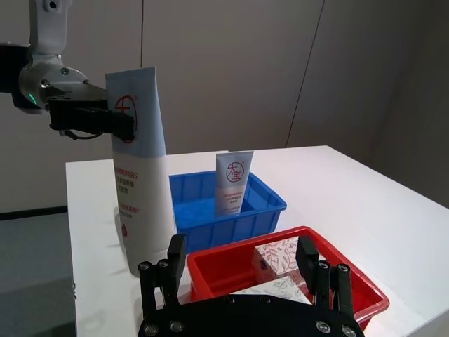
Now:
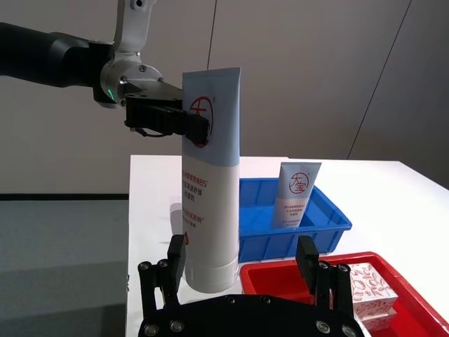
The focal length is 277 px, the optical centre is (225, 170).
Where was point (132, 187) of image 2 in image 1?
[70, 195]
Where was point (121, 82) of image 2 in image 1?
[43, 86]
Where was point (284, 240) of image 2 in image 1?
[228, 226]
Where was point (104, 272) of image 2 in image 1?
[48, 292]
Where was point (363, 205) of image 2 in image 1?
[298, 187]
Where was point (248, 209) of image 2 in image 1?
[192, 203]
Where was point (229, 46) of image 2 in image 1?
[161, 46]
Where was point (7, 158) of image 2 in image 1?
out of view
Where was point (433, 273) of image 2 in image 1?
[358, 238]
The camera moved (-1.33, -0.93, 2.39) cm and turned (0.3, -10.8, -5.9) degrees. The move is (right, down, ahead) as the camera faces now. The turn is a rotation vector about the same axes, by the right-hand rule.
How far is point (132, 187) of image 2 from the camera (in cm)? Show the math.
In image 1: (70, 195)
Lens distortion: small
Without the rotation = (70, 195) rotated by (-0.3, 10.8, 5.9) degrees = (131, 182)
Disparity in y = 182 - 187 = -5 px, too small to triangulate
Depth ≈ 64.7 cm
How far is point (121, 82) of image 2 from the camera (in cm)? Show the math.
In image 1: (43, 86)
Lens distortion: small
Without the rotation = (43, 86) rotated by (-0.3, 10.8, 5.9) degrees = (119, 81)
Disparity in x = 119 - 121 = -2 px, too small to triangulate
Depth ≈ 29.7 cm
